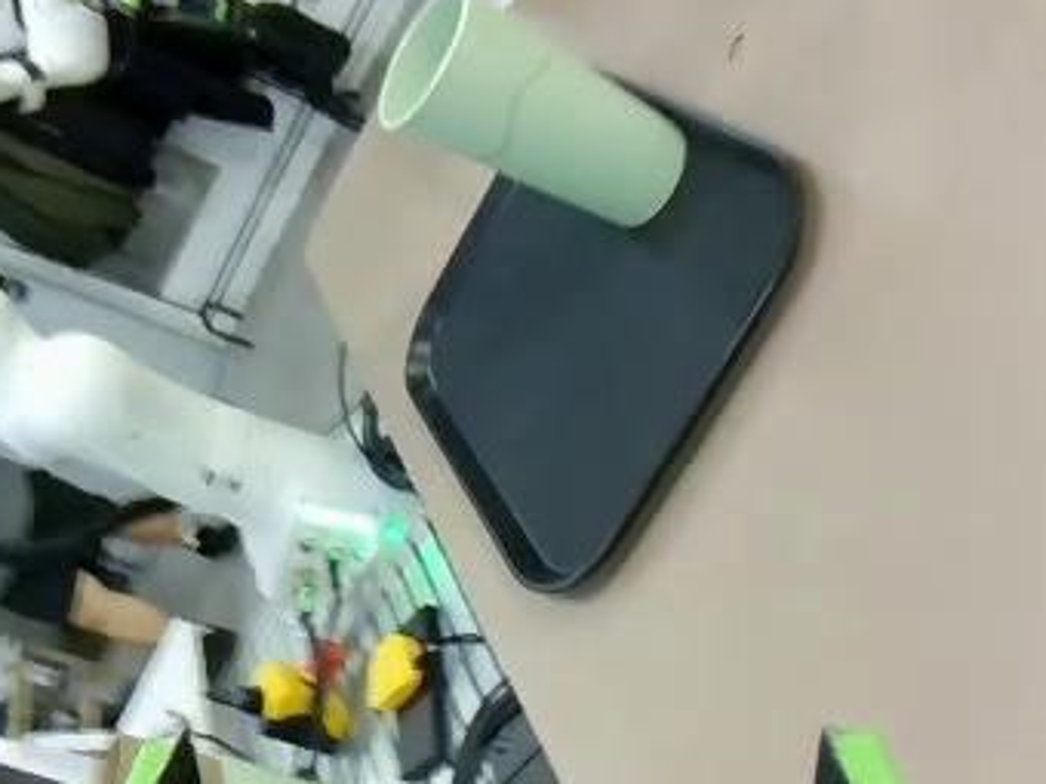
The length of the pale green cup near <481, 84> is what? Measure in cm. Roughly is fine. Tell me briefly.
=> About 17 cm.
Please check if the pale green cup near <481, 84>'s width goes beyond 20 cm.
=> No.
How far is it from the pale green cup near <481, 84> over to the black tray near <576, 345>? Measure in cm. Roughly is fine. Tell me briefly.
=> Just about 17 cm.
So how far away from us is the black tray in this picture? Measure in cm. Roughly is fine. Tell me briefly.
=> The camera is 65 cm from the black tray.
